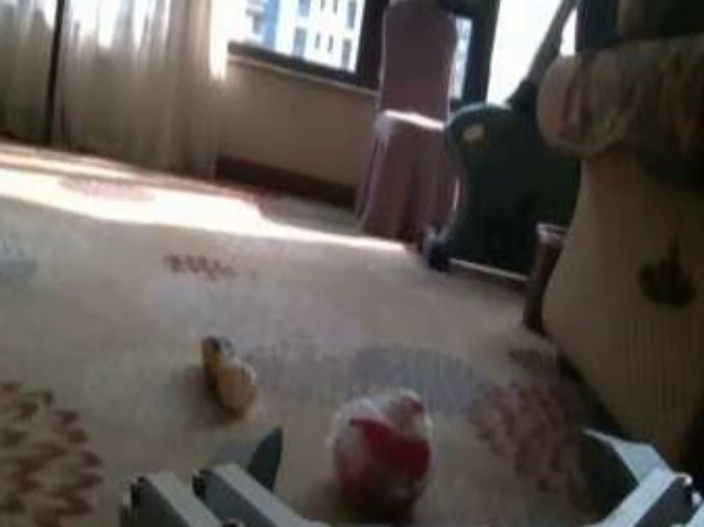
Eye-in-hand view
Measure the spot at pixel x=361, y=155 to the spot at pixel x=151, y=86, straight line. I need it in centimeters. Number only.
107.4
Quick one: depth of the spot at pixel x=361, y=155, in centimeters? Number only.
354.1
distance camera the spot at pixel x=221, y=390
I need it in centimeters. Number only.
123.6
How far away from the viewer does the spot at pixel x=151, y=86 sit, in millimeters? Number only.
3363
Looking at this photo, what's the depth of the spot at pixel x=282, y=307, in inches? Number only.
71.5
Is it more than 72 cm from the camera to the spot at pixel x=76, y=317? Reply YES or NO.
YES
